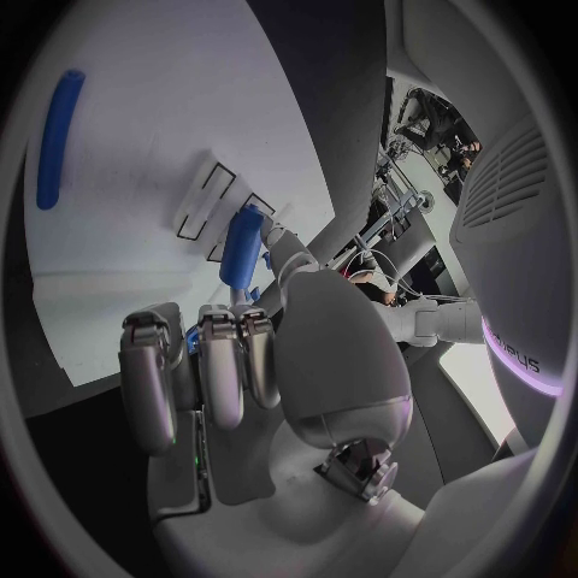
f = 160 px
(1) How far away does the spot at pixel x=410, y=306 sit from the point where this was shot? No need to be exact.
Solution: 37cm.
(2) how much behind the spot at pixel x=188, y=217 is the spot at pixel x=305, y=160
No need to be exact.
Solution: 4cm.
(3) Under 4cm from the camera, the spot at pixel x=207, y=205? Write 1 for yes and 0 for no.
Solution: 0
(4) Which is nearest the camera out of the spot at pixel x=164, y=192 and the spot at pixel x=210, y=230?
Solution: The spot at pixel x=164, y=192.
